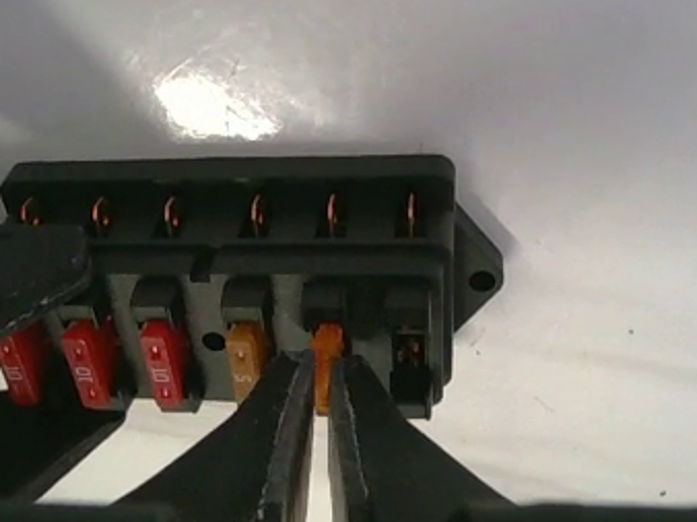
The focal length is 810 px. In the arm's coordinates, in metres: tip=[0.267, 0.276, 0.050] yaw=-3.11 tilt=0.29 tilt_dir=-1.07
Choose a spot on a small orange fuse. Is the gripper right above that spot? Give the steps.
Small orange fuse: pixel (330, 339)
Going straight down, the gripper lands at: (310, 340)
Offset right in the picture ≈ 0.004 m
Offset up in the picture ≈ 0.005 m
Picture right, in the arm's axes = (cos(yaw), sin(yaw)) = (cos(-3.11), sin(-3.11)) = (-1.000, -0.032)
Picture up, in the arm's axes = (-sin(yaw), cos(yaw)) = (0.032, -1.000)
Move = offset right × picture right + offset up × picture up = 0.004 × (-1.000, -0.032) + 0.005 × (0.032, -1.000) = (-0.004, -0.005) m
New position = tip + move = (0.267, 0.276) + (-0.004, -0.005) = (0.263, 0.271) m
Length of the move = √((-0.004)² + (-0.005)²) = 0.006 m
Lined up (within 0.02 m)? 0.006 < 0.02, so yes
